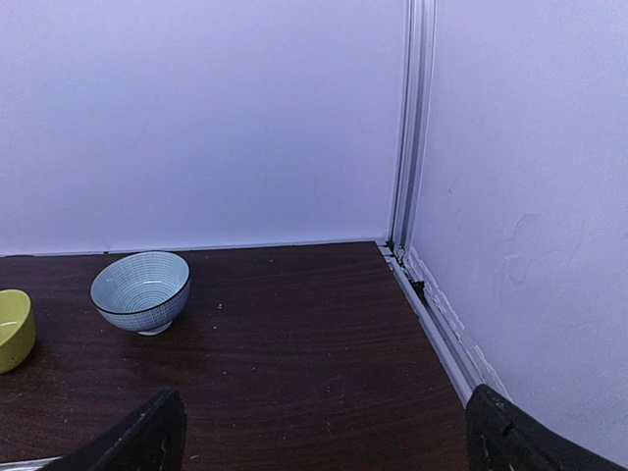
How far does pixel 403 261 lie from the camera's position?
518 millimetres

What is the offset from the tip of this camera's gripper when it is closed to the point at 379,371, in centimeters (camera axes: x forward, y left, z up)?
(19.5, -5.4, -7.3)

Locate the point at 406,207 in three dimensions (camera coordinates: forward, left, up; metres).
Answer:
(0.499, -0.135, 0.040)

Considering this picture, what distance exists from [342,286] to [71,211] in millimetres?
447

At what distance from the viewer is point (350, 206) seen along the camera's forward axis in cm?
50.7

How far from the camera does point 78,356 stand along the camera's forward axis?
0.888ft

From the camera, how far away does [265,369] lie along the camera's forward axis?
0.288m

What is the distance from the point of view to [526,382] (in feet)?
0.822

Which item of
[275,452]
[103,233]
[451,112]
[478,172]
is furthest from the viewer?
[103,233]

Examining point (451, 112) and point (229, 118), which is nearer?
point (451, 112)

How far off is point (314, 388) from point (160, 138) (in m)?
0.377

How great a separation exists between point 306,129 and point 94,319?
370mm

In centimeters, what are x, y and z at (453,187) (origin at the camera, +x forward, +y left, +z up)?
(38.3, -16.5, 5.6)

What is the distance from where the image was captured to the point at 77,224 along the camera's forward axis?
45.1 cm

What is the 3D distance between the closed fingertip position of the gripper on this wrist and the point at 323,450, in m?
0.165

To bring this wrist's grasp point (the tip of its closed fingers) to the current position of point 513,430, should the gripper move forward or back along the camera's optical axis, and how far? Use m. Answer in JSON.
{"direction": "back", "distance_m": 0.029}

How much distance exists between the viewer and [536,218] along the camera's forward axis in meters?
0.247

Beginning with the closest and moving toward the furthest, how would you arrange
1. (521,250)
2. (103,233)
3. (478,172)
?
1. (521,250)
2. (478,172)
3. (103,233)

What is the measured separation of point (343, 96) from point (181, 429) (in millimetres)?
433

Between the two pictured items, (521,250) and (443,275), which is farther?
(443,275)

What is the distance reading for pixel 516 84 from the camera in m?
0.248

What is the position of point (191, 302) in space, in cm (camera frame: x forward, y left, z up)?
(36.6, 14.9, -8.1)

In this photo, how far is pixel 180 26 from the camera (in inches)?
14.01

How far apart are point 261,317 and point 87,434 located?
0.218 metres

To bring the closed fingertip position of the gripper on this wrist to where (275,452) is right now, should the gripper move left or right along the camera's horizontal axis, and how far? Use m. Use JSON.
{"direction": "left", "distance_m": 0.035}

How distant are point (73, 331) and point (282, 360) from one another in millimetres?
249
